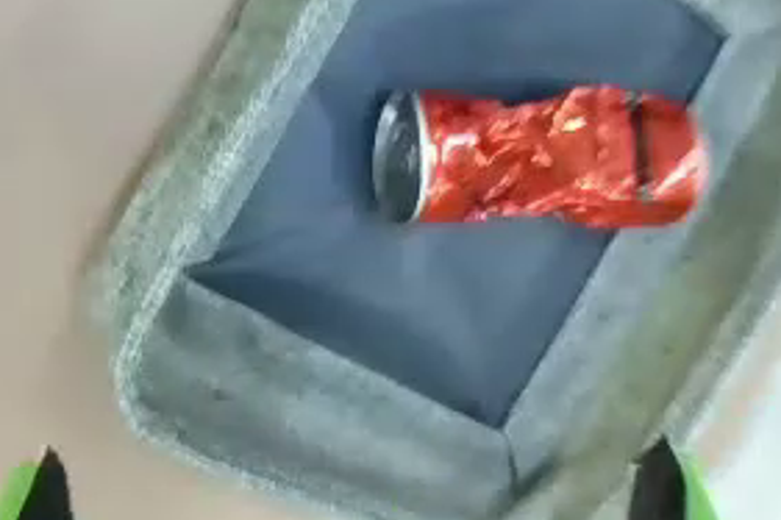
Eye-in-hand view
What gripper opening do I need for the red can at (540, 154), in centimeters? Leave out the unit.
4.4
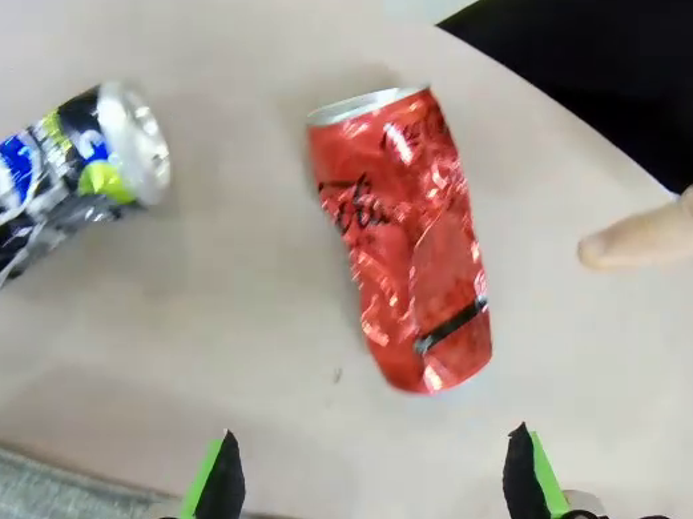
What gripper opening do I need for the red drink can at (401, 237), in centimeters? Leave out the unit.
5.2
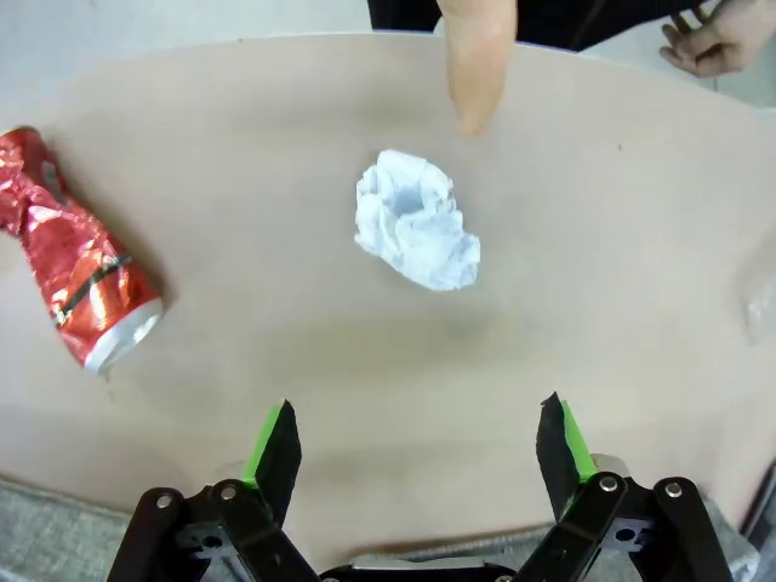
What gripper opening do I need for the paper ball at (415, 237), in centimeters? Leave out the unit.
6.2
